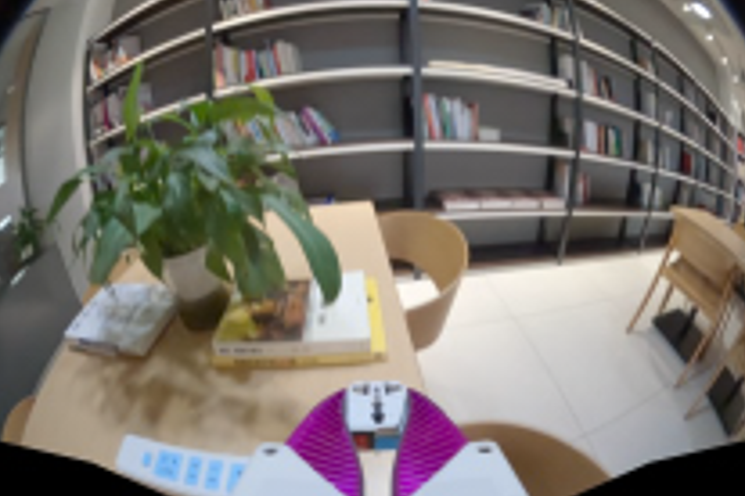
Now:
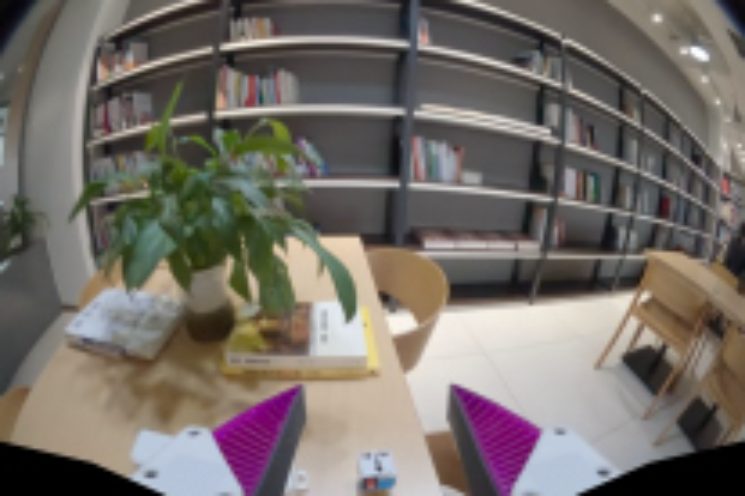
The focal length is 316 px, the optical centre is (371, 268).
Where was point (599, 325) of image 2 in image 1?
[629, 286]
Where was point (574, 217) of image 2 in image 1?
[597, 172]
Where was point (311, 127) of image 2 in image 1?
[316, 95]
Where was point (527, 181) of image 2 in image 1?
[547, 135]
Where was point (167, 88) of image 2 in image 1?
[164, 75]
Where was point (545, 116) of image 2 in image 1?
[559, 69]
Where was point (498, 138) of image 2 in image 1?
[513, 92]
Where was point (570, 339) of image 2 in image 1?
[600, 300]
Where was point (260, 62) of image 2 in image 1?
[257, 37]
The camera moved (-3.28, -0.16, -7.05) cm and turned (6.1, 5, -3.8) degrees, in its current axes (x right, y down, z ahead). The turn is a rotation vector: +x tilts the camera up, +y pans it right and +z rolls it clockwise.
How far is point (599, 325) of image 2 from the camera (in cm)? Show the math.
Match in image 1: (629, 286)
Lens distortion: too large to triangulate
Depth by eye ≈ 182.4 cm
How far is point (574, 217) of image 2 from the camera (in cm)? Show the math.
Match in image 1: (597, 172)
Lens distortion: too large to triangulate
Depth by eye ≈ 224.4 cm
